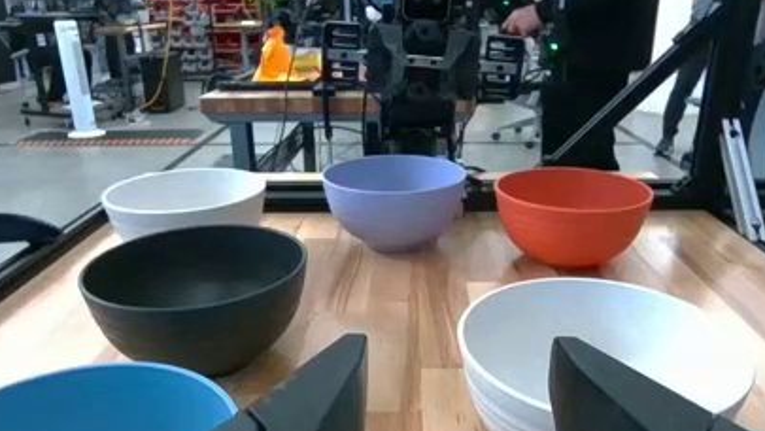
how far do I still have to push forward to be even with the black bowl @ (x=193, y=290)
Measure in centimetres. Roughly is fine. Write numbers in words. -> Thirty-four centimetres.
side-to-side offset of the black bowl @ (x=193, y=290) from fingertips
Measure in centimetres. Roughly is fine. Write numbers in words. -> Left: eighteen centimetres.
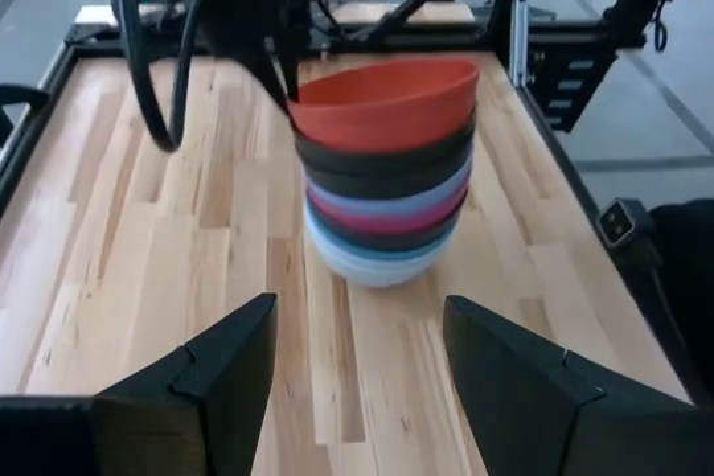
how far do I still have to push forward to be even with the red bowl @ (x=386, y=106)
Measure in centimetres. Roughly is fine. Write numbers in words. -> Twenty centimetres.
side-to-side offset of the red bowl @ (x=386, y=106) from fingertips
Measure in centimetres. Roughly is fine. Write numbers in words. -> Right: three centimetres.
